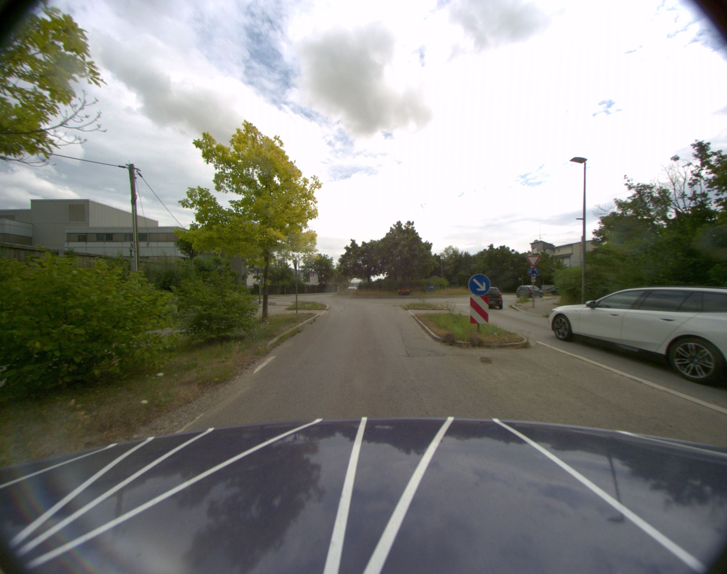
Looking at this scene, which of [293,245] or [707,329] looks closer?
[707,329]

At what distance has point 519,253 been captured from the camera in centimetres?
4888

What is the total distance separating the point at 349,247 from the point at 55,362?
3559cm

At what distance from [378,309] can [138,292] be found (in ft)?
43.9

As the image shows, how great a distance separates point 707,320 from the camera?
3.83m

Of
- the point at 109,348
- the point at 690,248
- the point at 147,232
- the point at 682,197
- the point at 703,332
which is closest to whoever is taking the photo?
the point at 109,348

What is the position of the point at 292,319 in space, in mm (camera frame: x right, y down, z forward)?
(-3169, 1297, 11182)

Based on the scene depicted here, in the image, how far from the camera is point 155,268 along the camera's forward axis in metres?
13.1

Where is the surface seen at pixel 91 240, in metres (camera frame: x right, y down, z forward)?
(-50.95, -9.15, 47.62)

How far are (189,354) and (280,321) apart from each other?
15.5 feet

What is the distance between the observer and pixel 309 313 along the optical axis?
601 inches

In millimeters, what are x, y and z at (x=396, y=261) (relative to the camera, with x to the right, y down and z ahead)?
(4550, -4030, 36599)

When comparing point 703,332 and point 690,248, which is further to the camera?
point 690,248

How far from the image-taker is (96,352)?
3852 mm

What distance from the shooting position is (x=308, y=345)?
7122 millimetres

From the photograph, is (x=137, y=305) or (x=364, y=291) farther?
(x=364, y=291)

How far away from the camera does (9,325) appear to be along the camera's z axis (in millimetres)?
3285

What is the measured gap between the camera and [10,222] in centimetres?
4796

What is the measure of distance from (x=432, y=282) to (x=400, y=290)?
5.96m

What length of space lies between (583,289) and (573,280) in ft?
3.98

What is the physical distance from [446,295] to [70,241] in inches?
2657

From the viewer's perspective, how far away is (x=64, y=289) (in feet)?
10.8

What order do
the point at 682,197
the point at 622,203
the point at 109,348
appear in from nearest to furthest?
the point at 109,348
the point at 682,197
the point at 622,203
